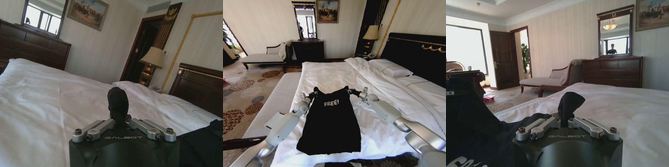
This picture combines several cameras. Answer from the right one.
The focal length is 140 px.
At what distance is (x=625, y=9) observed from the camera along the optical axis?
8.984 ft

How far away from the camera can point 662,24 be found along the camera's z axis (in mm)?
2494

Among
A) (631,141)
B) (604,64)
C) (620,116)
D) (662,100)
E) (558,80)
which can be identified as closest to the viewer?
(631,141)

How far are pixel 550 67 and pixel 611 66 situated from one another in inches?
78.03

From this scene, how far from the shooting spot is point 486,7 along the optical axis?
379.0 cm

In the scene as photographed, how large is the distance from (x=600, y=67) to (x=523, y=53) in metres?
3.372

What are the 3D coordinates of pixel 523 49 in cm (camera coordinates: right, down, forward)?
(-122.4, -132.9, 521.1)

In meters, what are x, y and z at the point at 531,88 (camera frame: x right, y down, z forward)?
(-0.797, 0.117, 4.411)

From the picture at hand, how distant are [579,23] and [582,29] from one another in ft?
0.561

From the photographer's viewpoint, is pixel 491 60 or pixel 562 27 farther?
pixel 491 60

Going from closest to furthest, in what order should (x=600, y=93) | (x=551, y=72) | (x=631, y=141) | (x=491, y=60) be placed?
(x=631, y=141)
(x=600, y=93)
(x=551, y=72)
(x=491, y=60)

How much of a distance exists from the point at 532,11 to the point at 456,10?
213.4 centimetres

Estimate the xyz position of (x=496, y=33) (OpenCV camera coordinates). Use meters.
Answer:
(-1.995, -1.734, 4.594)

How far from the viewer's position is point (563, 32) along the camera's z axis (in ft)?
12.253

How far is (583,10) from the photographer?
129.95 inches

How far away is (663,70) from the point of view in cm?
260.7

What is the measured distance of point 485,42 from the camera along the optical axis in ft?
15.288

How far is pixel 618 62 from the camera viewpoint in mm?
2606

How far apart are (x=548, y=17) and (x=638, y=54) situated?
2.588 meters

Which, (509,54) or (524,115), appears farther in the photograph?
(509,54)

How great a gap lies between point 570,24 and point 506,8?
6.428 ft

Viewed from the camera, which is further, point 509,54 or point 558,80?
point 509,54

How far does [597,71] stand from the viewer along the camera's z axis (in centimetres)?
288.0
